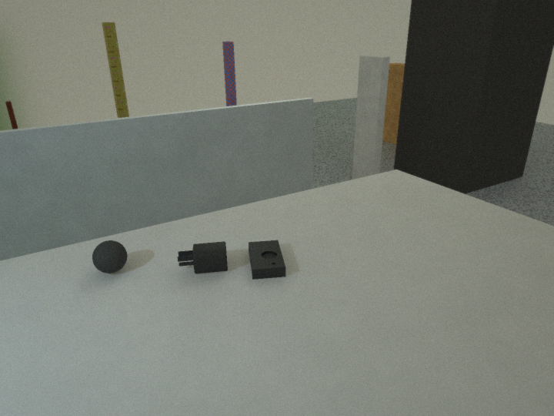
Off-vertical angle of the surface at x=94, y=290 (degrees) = 90
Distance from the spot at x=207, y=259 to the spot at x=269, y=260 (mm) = 75
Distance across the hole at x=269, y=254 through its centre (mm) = 20
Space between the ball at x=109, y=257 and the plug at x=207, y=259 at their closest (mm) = 63
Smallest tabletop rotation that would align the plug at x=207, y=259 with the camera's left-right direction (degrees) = 9
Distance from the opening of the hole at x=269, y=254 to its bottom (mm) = 4
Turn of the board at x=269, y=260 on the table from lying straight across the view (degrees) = 83
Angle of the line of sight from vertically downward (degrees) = 67
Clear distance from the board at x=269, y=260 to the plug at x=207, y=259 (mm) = 29
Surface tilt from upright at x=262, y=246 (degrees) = 90
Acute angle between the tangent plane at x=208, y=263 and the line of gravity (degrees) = 0
